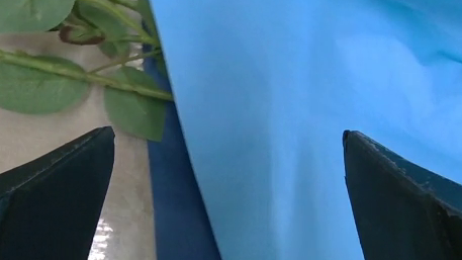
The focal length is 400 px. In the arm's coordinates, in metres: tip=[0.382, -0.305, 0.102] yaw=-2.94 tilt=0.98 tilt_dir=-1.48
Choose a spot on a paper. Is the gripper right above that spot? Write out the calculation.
Paper: pixel (297, 39)
Where the gripper would land: (212, 134)
Error right in the picture ~ 0.049 m
Error up in the picture ~ 0.054 m
Picture right, in the arm's axes = (cos(yaw), sin(yaw)) = (cos(-2.94), sin(-2.94)) = (-0.980, -0.200)
Picture up, in the arm's axes = (-sin(yaw), cos(yaw)) = (0.200, -0.980)
Move = error right * picture right + error up * picture up = 0.049 * (-0.980, -0.200) + 0.054 * (0.200, -0.980) = (-0.037, -0.063) m
Goal = tip + move = (0.382, -0.305) + (-0.037, -0.063) = (0.345, -0.368) m
Length of the move = sqrt((-0.037)**2 + (-0.063)**2) = 0.073 m
Lined up (within 0.02 m)? 0.073 >= 0.02, so no
